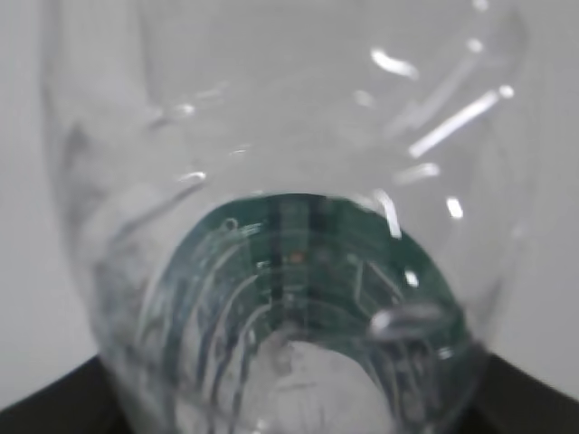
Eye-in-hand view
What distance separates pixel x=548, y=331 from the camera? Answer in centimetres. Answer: 27.9
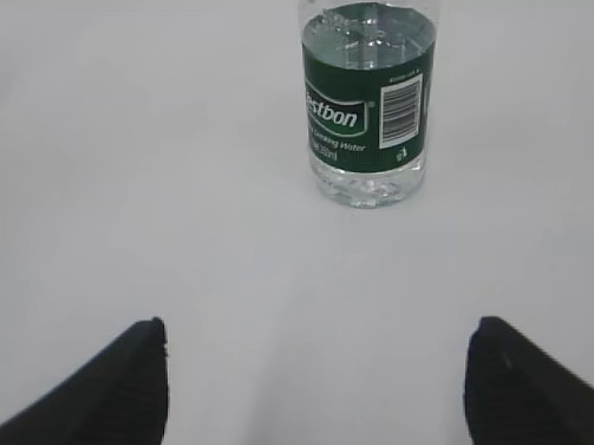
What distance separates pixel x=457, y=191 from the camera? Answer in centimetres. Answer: 29.0
